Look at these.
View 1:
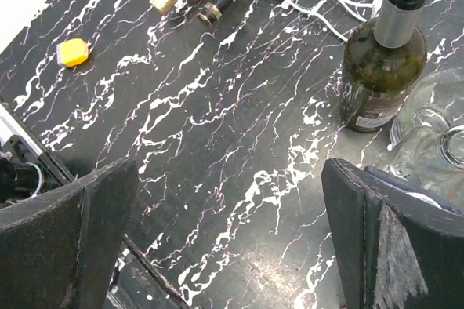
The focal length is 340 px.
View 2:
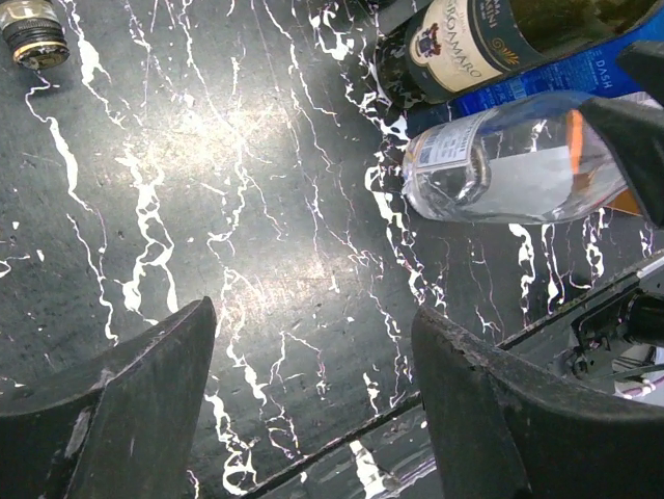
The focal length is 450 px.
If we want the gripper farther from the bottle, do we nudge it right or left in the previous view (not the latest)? Left.
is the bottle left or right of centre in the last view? Right.
